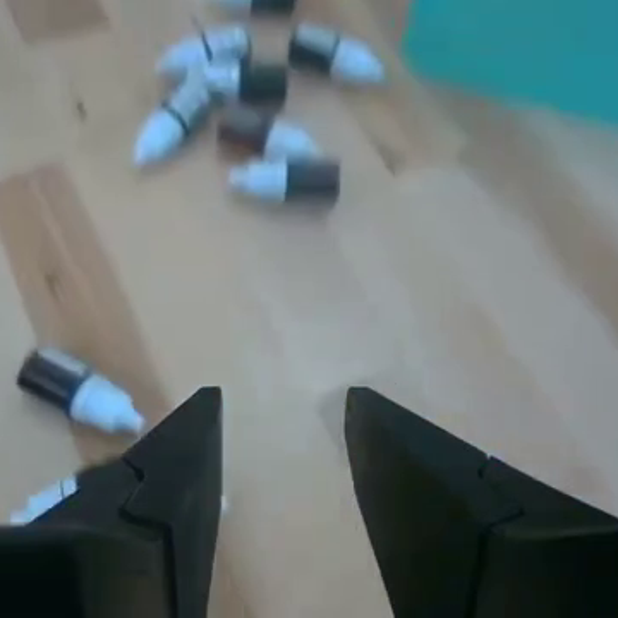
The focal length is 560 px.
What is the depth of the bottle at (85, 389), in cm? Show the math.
Real size: about 1.8 cm
Endpoints: (70, 415), (96, 373)
Apparent size = sqrt((96 - 70)^2 + (415 - 373)^2) = 49 px
Distance from the camera = focal length * real size / apparent size = 560 * 1.8 / 49 = 20.6 cm
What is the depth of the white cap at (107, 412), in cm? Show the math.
Real size: about 1.5 cm
Endpoints: (100, 428), (119, 390)
Apparent size = sqrt((119 - 100)^2 + (428 - 390)^2) = 42 px
Distance from the camera = focal length * real size / apparent size = 560 * 1.5 / 42 = 20.0 cm
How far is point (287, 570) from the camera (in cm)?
19.5
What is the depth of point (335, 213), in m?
0.255
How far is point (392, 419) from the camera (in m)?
0.088
